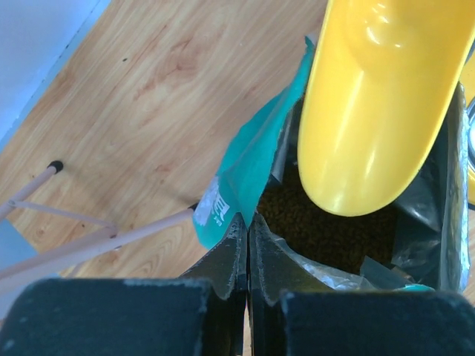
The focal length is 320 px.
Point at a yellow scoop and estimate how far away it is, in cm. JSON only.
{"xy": [393, 46], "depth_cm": 13.5}
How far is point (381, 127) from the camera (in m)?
0.144
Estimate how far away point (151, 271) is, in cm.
54.0
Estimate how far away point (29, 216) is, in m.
0.575
